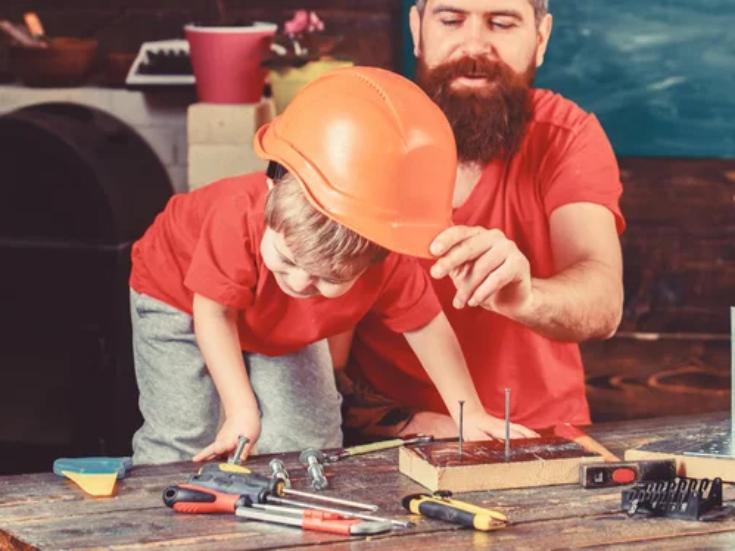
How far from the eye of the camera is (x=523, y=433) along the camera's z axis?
2403 millimetres

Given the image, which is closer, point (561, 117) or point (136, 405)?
point (561, 117)

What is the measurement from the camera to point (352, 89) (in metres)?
2.20

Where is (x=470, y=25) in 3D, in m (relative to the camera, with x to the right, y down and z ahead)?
(0.21, -0.51, 3.06)

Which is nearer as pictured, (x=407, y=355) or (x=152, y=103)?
(x=407, y=355)

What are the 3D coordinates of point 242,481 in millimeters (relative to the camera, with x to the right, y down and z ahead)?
(-169, 277, 2029)

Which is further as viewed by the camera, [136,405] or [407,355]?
[136,405]

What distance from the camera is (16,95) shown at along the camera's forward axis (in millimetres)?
4334

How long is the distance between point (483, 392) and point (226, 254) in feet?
2.60

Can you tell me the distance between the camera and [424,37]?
10.3 ft

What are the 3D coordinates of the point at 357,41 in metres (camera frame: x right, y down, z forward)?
(-0.03, -0.68, 4.42)

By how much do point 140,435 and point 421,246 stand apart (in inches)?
40.2

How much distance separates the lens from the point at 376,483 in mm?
2143

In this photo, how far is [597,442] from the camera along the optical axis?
2.40m

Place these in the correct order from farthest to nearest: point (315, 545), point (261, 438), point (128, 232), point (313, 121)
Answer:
point (128, 232) → point (261, 438) → point (313, 121) → point (315, 545)

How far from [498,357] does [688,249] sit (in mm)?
1381

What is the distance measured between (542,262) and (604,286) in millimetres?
270

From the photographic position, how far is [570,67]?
4308 millimetres

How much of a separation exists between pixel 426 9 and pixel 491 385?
0.80 meters

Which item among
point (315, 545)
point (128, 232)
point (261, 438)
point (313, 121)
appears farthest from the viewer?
point (128, 232)

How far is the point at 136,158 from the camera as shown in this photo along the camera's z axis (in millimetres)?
4071

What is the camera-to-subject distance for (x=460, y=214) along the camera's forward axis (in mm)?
3076

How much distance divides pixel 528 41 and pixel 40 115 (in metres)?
1.43
